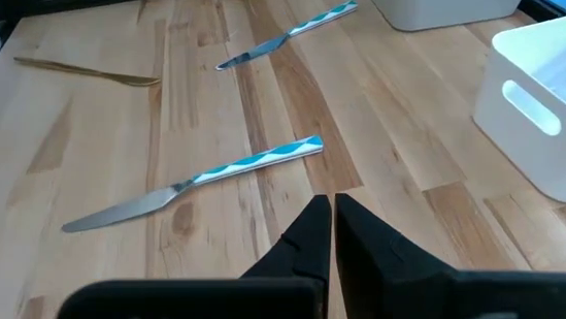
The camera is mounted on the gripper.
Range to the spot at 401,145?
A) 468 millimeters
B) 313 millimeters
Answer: B)
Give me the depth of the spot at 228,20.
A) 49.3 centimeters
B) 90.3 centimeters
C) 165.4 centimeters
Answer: A)
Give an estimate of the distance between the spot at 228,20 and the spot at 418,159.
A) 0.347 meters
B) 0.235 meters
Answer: A)
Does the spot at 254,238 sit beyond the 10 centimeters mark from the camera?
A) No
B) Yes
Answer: B)
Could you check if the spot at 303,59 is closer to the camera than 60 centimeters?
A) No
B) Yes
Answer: B)
